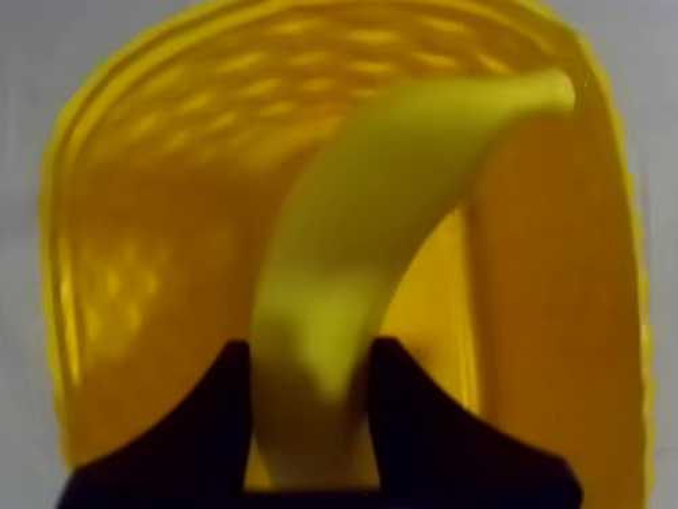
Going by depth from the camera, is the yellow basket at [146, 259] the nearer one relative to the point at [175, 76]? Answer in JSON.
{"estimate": false}
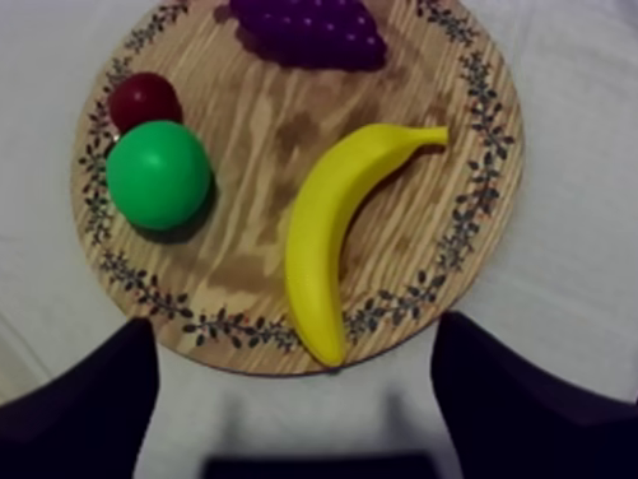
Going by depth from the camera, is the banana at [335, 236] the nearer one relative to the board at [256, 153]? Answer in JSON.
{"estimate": true}
